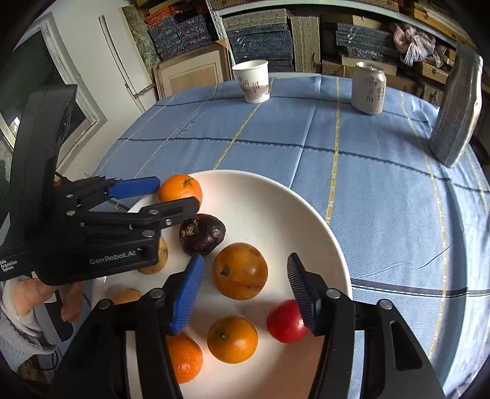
<question>Quick check: width of the smooth orange-yellow fruit near [239, 271], in meters? Just the number.</question>
<answer>0.04</answer>
<question>What's the camera's distance to the red tomato near [286, 321], in meters? Just the number.</question>
<answer>0.11</answer>
<question>Camera distance of the smooth orange-yellow fruit near [239, 271], in meters? Just the number.</question>
<answer>0.12</answer>
